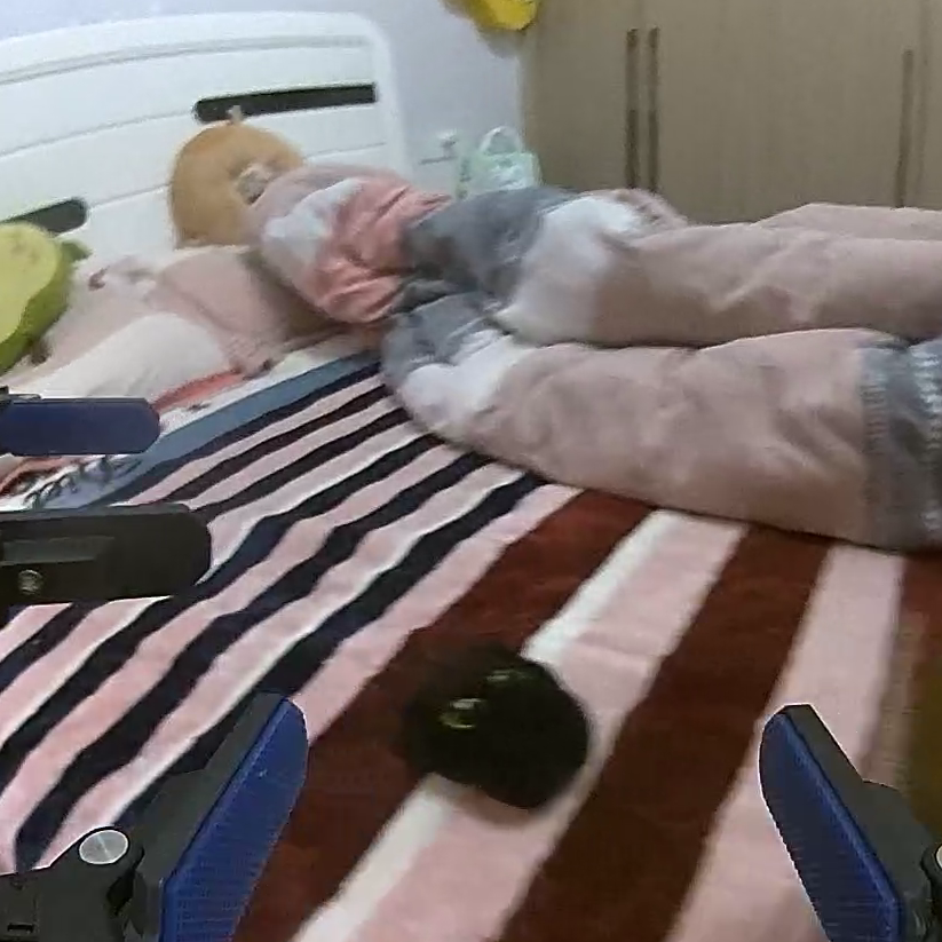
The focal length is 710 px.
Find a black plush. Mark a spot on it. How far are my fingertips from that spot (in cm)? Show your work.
Where the fingertips would meet: at (531, 719), depth ≈ 12.9 cm
Black plush: at (491, 722), depth ≈ 34.4 cm
Forward = object depth - fingertip depth = 34.4 - 12.9 = 21.5 cm
Right of the fingertips ≈ -1.8 cm
Down from the fingertips ≈ 6.2 cm
Distance = √(forward² + right² + down²) = √(21.5² + (-1.8)² + 6.2²) = 22.4 cm
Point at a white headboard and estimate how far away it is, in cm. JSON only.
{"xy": [33, 123], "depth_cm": 82.4}
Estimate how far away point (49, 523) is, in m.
0.116
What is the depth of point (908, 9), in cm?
133.1
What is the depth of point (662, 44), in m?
1.776
